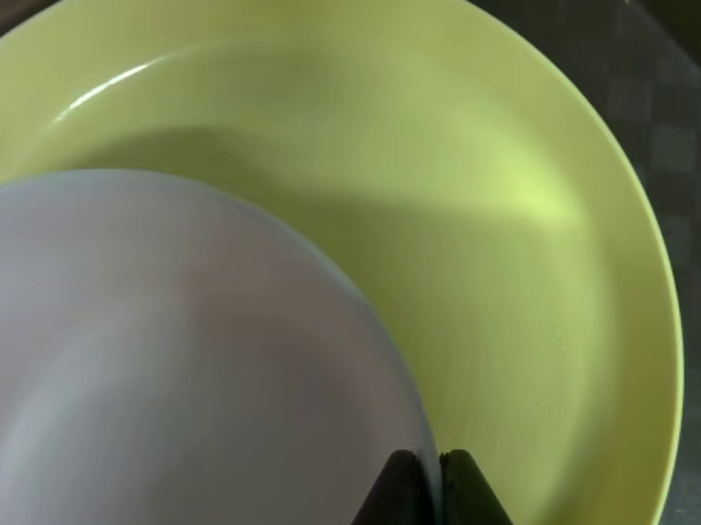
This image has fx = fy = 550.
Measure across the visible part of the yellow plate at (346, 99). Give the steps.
Actual size ≈ 17.4 cm
Opposite edges: (14, 32), (682, 380)
Size in pixels = √((682 - 14)² + (380 - 32)²) = 753 px
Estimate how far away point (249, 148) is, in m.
0.144
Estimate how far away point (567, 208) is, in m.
0.139
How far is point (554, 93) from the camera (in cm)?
13.3
